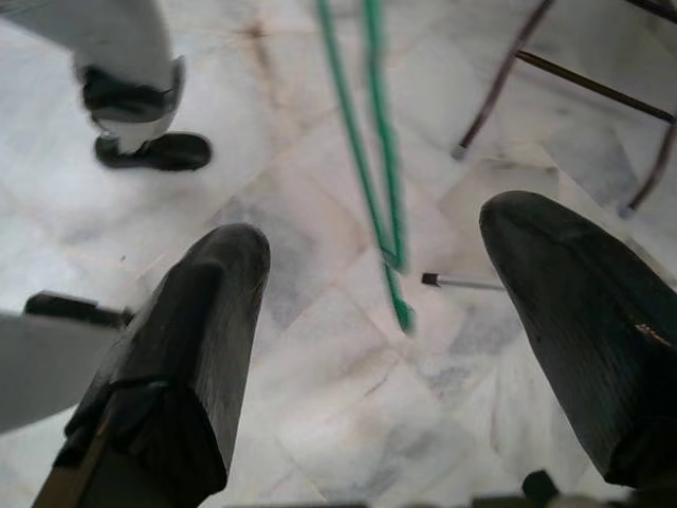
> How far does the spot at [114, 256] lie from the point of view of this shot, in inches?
28.7 inches
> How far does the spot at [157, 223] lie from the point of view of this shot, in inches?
29.7 inches
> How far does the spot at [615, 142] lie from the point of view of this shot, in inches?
40.8 inches
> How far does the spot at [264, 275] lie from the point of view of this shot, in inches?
3.9 inches
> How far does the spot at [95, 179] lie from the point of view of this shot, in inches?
29.1 inches
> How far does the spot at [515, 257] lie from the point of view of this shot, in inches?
3.5 inches
